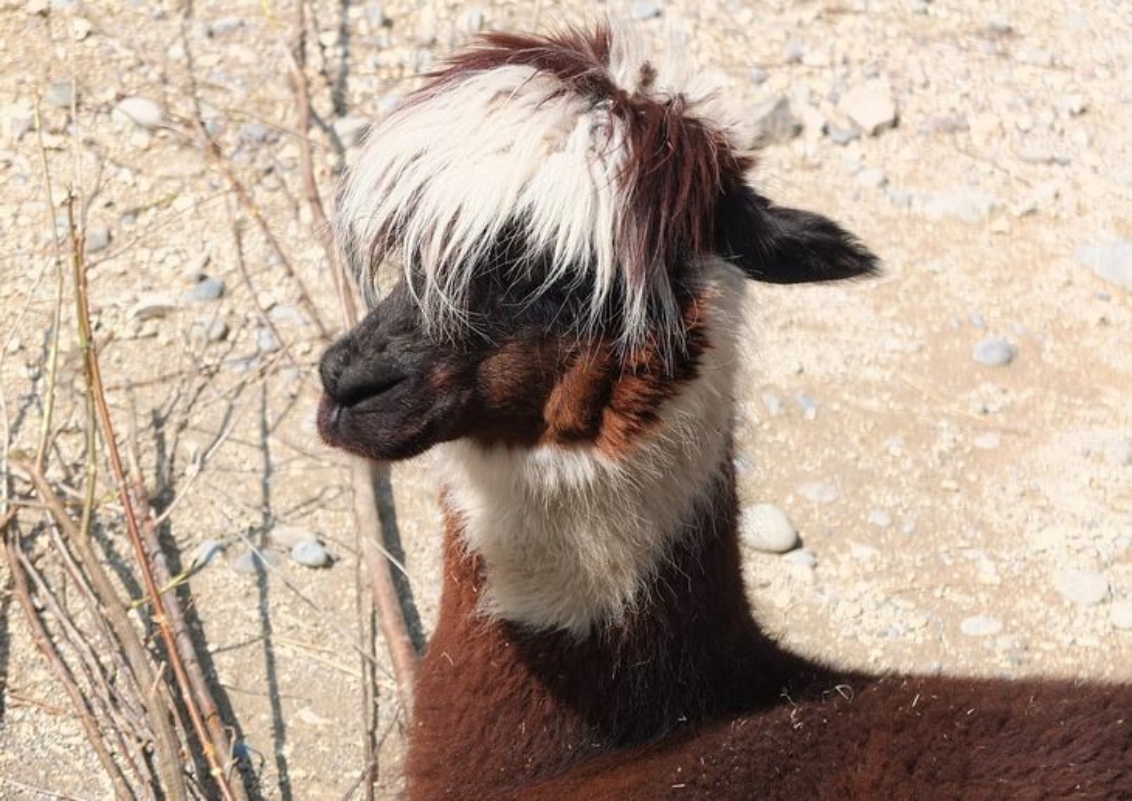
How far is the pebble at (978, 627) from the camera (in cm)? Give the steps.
Edges: (959, 626), (1002, 626)
True size ≈ 16.0 cm
Size in pixels = 1002 - 959 = 43 px
Focal length ≈ 1350 px
Distance = focal length × true size / size in pixels = 1350 × 16.0 / 43 = 502.3 cm
